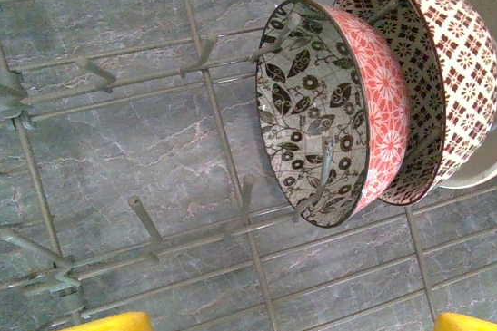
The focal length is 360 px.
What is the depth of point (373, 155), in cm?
14.6
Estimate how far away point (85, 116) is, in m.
0.237
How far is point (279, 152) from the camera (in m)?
0.241
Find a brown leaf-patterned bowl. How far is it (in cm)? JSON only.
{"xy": [332, 82], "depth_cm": 22.5}
